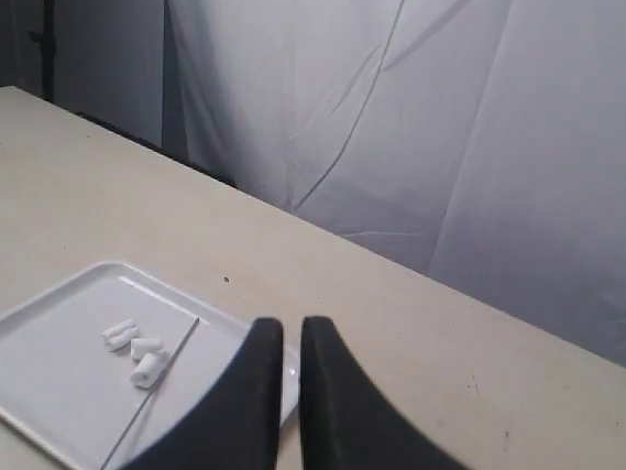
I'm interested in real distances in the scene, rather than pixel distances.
- the spot at pixel x=208, y=40 / the spot at pixel x=252, y=153 distance: 202 millimetres.
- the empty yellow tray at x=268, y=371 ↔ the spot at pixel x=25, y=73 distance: No empty yellow tray in view.
- the spot at pixel x=84, y=329/the spot at pixel x=44, y=174 closer to camera: The spot at pixel x=84, y=329.
